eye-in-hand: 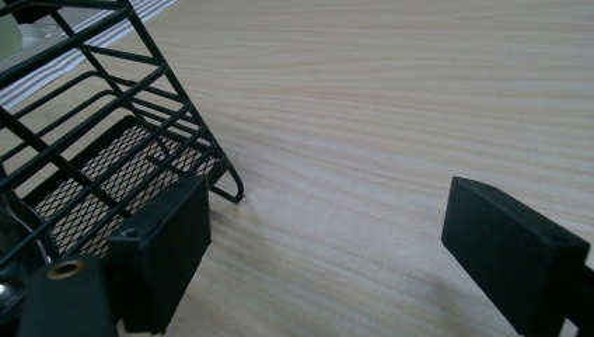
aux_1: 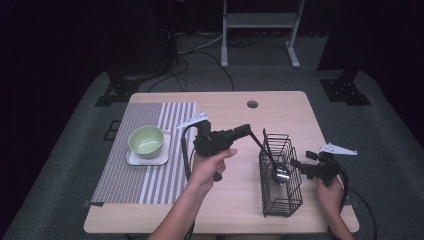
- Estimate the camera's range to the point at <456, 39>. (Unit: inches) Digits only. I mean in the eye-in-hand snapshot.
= 8.0
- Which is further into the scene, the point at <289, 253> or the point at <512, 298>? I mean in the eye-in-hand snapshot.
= point at <289, 253>
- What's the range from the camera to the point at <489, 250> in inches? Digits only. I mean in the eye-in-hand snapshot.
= 3.0
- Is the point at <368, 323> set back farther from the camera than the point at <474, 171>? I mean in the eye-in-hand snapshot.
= no
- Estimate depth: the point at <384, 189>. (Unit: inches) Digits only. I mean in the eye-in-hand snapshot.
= 5.5
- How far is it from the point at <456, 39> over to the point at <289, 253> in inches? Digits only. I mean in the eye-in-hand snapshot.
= 7.1
